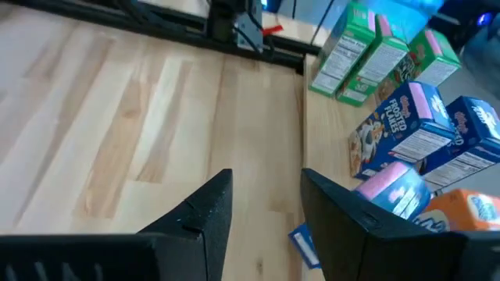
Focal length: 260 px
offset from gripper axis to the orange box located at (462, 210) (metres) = right 0.16 / down 0.07
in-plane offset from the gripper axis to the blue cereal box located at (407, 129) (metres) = right 0.16 / down 0.03
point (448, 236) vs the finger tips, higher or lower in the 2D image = lower
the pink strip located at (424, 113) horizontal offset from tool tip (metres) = right 0.17
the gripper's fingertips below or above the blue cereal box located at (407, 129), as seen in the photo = below
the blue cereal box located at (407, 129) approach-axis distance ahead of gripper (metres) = 0.16
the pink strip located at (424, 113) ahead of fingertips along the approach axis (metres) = 0.15
